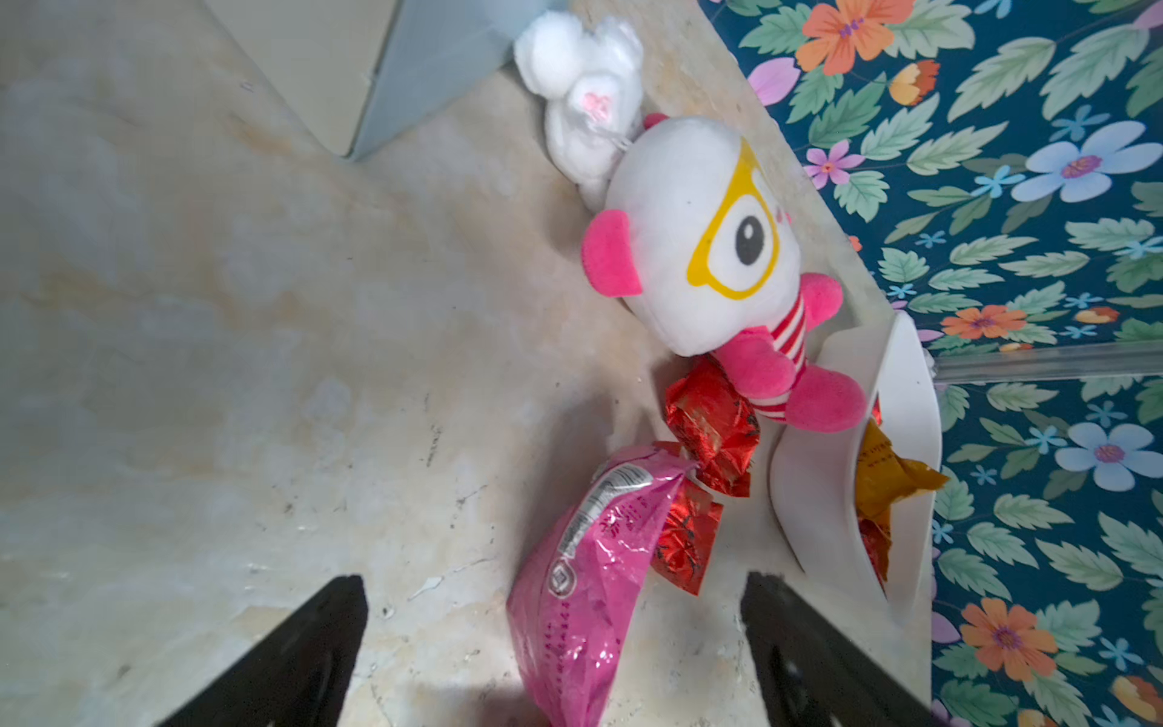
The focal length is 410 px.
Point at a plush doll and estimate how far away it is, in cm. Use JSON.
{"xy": [583, 69], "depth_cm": 18.8}
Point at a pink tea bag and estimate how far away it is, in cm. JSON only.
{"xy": [583, 574], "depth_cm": 17.0}
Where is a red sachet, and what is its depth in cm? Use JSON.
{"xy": [712, 422], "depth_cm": 24.5}
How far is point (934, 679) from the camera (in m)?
0.599
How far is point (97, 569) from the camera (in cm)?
11.7
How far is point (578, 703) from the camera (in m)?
0.150
